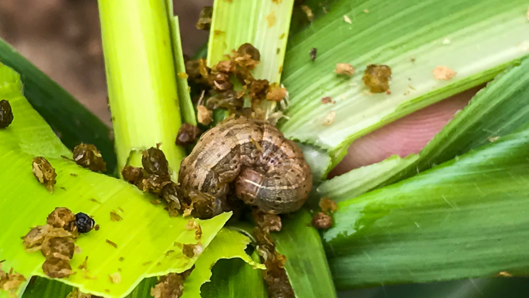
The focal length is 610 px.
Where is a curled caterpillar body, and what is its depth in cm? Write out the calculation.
Location: (246, 168)
Edge pixels: (182, 164), (311, 174)
Apparent span = sqrt((311 - 182)^2 + (174 - 164)^2) = 129 px
Physical span ≈ 1.6 cm
Depth = focal length * physical span / apparent span = 610 * 1.6 / 129 = 7.6 cm
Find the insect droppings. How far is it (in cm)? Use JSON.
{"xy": [167, 294], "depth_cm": 6.2}
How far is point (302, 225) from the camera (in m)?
0.08
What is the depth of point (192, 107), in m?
0.08
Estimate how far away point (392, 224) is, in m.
0.07
